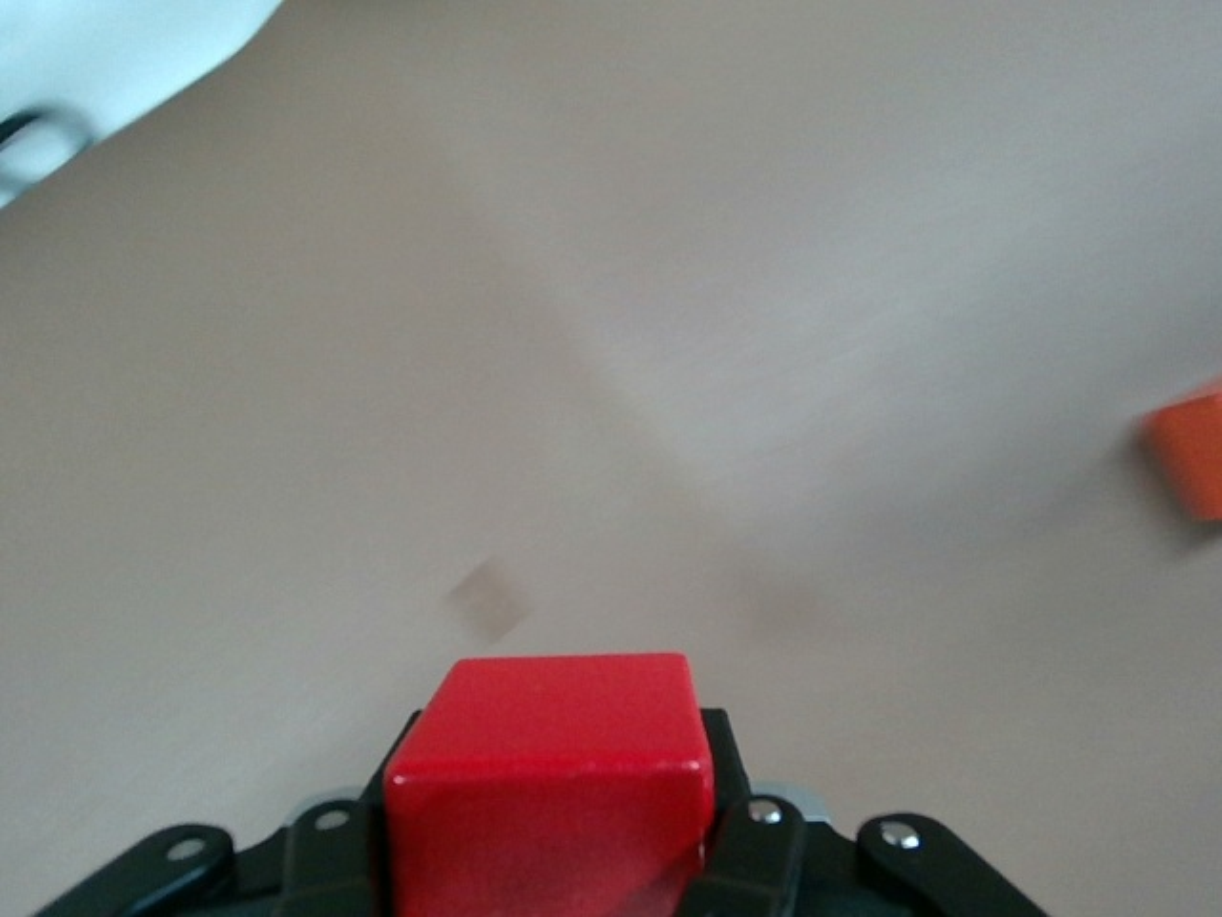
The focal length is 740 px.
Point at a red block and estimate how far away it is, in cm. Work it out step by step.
Pixel: (548, 782)
Edge pixels: (384, 785), (711, 785)
Span in the image = 711 - 384 = 327 px
True span: about 5.0 cm
Depth = focal length * true span / span in the image = 740 * 5.0 / 327 = 11.3 cm
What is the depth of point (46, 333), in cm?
33.4
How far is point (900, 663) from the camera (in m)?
0.30
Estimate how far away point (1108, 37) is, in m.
0.33
